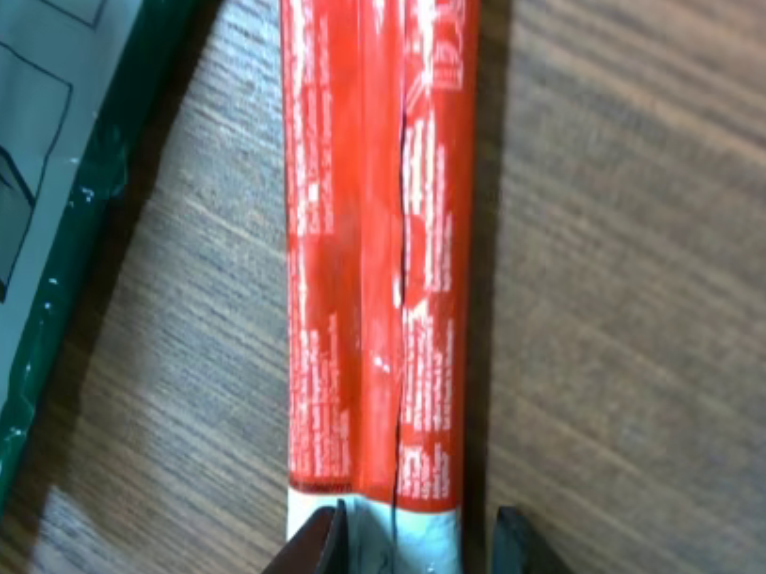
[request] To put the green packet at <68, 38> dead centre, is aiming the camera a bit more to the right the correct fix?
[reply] No
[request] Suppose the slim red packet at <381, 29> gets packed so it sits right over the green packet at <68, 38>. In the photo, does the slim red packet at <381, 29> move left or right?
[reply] Left
